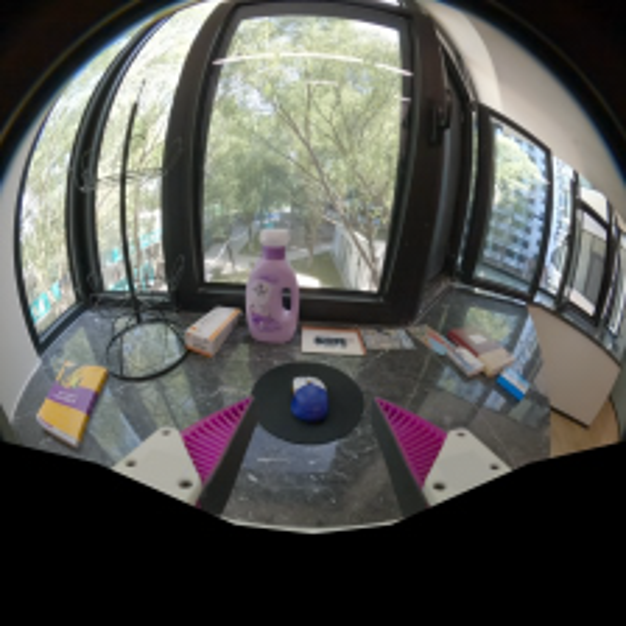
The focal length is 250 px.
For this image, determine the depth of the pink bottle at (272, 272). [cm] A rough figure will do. about 53cm
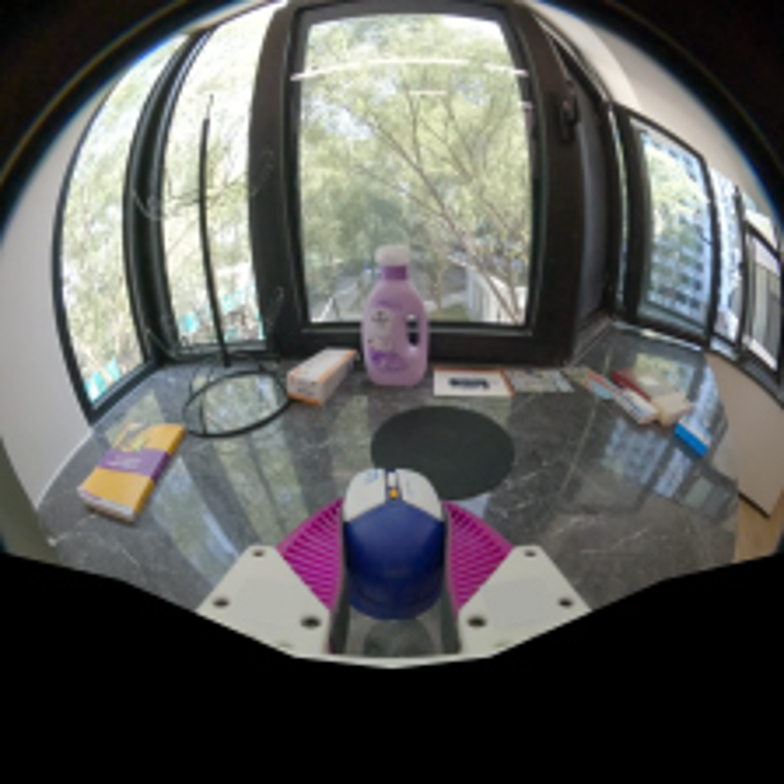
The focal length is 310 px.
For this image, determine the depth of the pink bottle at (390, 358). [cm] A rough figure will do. about 59cm
